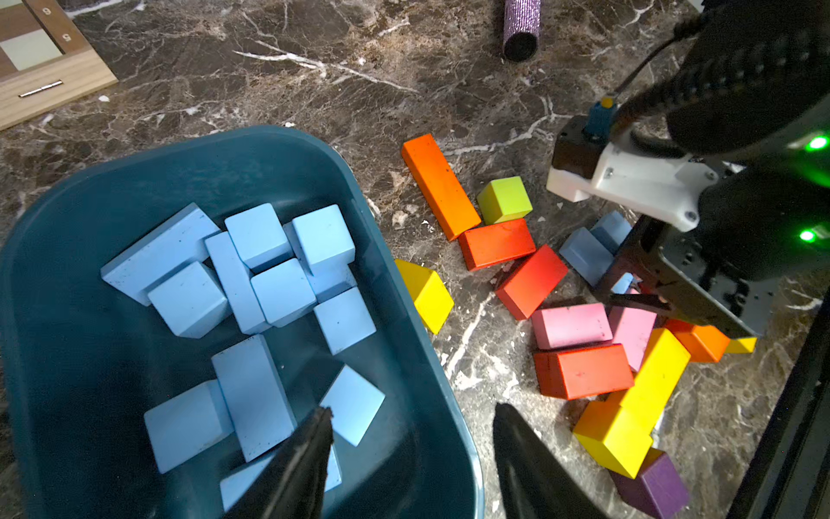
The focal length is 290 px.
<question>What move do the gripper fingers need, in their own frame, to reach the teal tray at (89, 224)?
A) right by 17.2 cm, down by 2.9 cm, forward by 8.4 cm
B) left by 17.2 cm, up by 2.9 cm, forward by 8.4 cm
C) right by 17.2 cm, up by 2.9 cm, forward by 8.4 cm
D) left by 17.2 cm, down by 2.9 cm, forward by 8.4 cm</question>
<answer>B</answer>
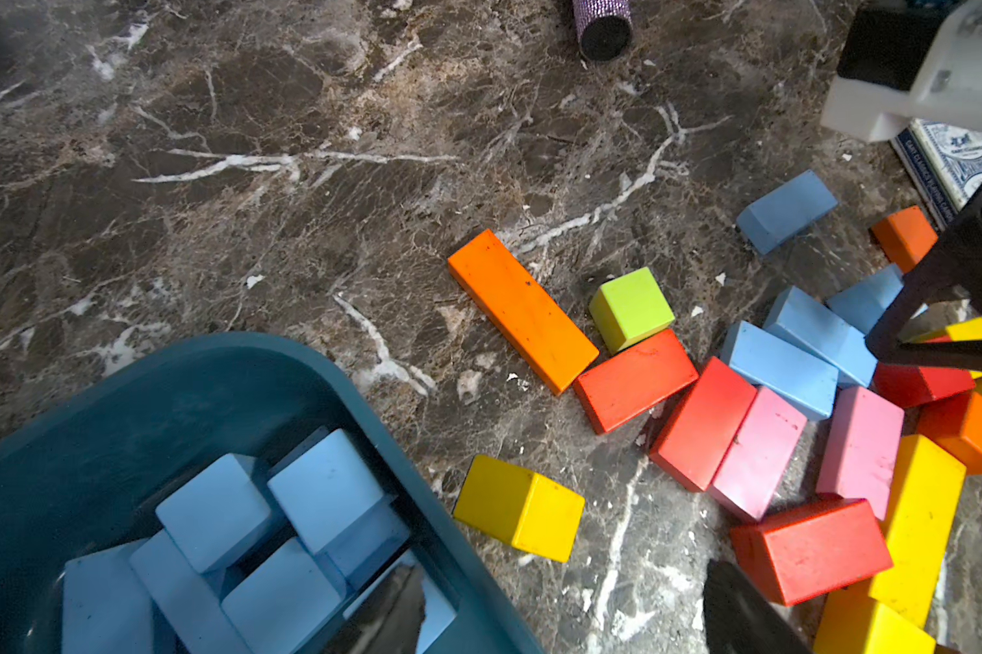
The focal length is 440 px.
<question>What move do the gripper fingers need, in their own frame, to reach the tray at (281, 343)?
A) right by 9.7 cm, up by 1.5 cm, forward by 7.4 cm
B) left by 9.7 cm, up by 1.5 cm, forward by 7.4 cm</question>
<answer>B</answer>
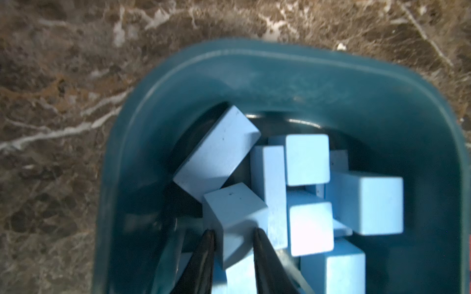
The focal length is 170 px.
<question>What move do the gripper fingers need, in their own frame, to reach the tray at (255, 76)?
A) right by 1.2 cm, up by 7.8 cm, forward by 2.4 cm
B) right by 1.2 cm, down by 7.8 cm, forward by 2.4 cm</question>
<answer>A</answer>
